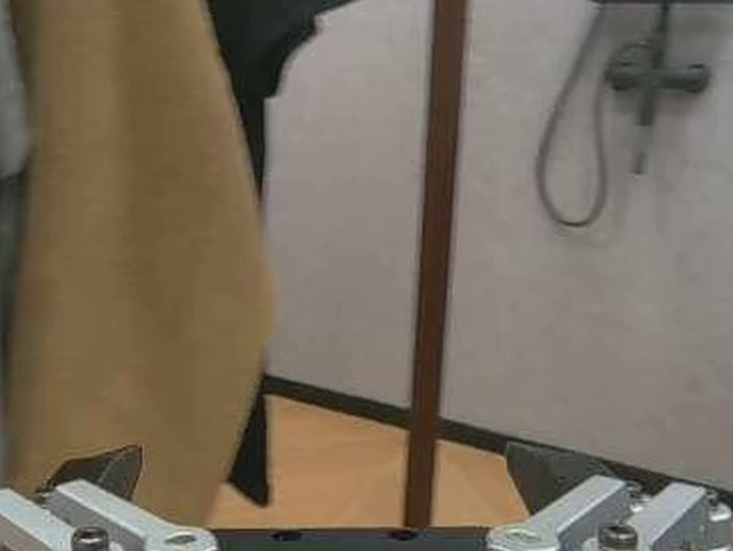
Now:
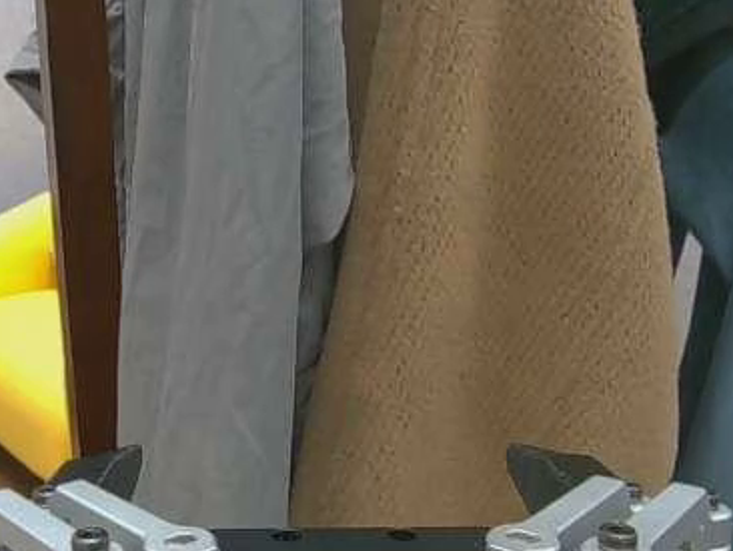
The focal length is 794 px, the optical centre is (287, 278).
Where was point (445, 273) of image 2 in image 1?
[99, 193]
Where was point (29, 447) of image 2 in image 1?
out of view
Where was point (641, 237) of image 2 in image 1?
[229, 162]
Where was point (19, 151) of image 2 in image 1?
out of view
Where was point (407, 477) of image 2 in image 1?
[88, 339]
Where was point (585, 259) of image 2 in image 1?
[194, 179]
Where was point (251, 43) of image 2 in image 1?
out of view
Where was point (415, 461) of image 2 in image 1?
[93, 327]
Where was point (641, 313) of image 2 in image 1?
[235, 213]
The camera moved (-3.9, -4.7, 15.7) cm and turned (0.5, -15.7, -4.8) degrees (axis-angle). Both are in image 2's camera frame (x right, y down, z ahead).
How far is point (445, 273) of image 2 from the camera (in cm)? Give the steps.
Match in image 1: (99, 193)
Lens distortion: small
With the camera's turn undone = (99, 193) rotated by (-0.5, 15.7, 4.8) degrees = (327, 196)
Disparity in x = 327 - 445 = -118 px
Pixels from centre = 327 - 287 = 40 px
Depth = (focal length * move right - pixels from centre * move ahead) / disparity = (794 * (-3.9) - 40 * 15.7) / (-118) = (-3096.6 - 628) / (-118) = -3724.6 / (-118) = 31.6 cm
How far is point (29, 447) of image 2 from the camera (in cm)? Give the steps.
Match in image 1: out of view, so can't triangulate
Depth: about 145.5 cm
